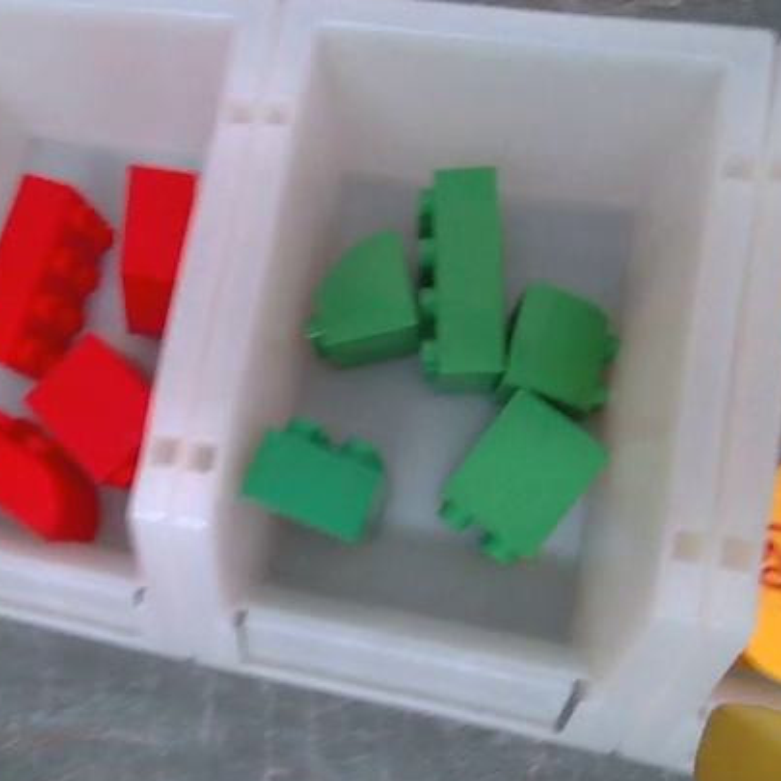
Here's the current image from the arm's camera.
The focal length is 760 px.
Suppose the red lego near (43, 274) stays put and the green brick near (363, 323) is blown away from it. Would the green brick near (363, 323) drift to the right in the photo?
yes
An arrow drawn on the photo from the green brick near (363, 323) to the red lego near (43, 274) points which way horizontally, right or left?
left
